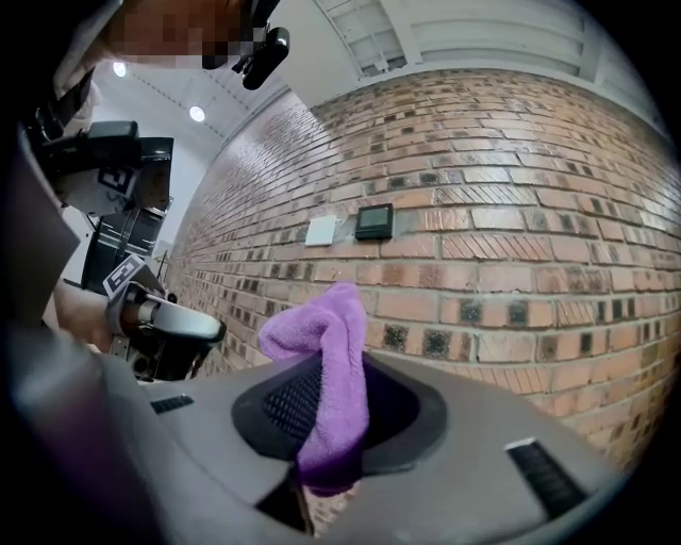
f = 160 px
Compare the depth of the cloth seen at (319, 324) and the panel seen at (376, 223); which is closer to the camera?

Should be the cloth.

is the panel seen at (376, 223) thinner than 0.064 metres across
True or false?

false

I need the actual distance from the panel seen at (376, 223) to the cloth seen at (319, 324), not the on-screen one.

My estimate is 30.9 centimetres.

